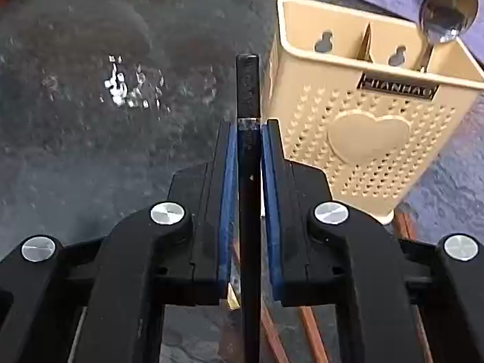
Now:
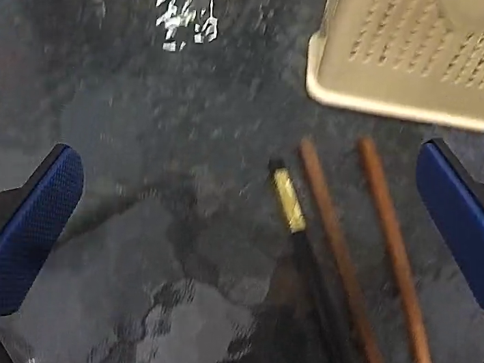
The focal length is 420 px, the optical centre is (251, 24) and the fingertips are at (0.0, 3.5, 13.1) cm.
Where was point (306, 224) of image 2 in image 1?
[241, 303]
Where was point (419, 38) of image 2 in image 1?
[319, 169]
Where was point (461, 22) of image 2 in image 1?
[350, 158]
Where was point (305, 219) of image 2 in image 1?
[240, 300]
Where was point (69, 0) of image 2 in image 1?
[31, 105]
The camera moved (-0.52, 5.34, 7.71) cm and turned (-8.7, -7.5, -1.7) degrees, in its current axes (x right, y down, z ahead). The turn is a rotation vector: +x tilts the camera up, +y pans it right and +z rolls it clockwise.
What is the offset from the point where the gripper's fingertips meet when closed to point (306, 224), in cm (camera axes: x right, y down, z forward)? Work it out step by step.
In image 1: (241, 303)
Lens distortion: too large to triangulate
Estimated depth ≈ 18.4 cm
Right of the camera ≈ 2.7 cm
Down from the camera ≈ 9.6 cm
Offset = (right, down, depth) - fingertips = (2.7, 9.6, 18.4) - (0.0, 3.5, 13.1) = (2.7, 6.1, 5.3) cm
Would the fingertips close on that exact spot? no
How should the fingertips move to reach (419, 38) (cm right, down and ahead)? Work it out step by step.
In image 1: (319, 169)
Lens distortion: too large to triangulate
Estimated depth ≈ 20.8 cm
Right of the camera ≈ 8.9 cm
Down from the camera ≈ 0.7 cm
Offset = (right, down, depth) - fingertips = (8.9, 0.7, 20.8) - (0.0, 3.5, 13.1) = (8.9, -2.8, 7.7) cm
Would the fingertips close on that exact spot? no
